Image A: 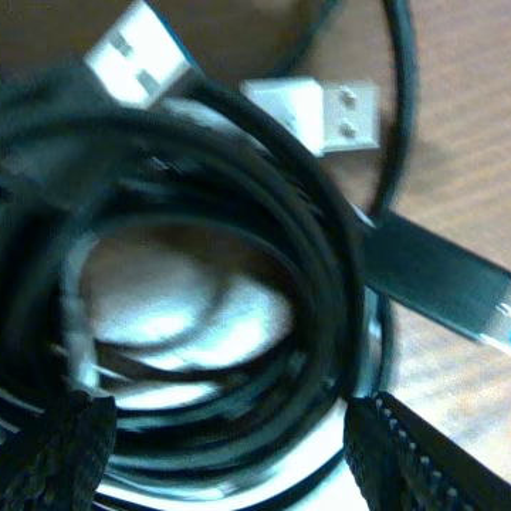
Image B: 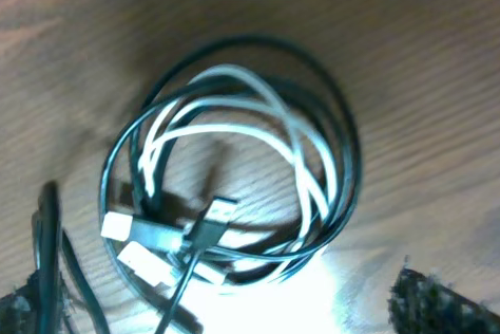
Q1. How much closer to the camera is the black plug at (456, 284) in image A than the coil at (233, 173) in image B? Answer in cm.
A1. 5.9

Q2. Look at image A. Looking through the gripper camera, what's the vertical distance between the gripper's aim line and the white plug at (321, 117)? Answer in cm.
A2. up by 5.4

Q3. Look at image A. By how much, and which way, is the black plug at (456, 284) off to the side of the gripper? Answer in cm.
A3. right by 6.1

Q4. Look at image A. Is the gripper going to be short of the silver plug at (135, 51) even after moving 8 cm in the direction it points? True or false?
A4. false

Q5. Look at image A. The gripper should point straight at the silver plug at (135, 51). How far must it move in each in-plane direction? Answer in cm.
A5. left by 1.9, then up by 6.8

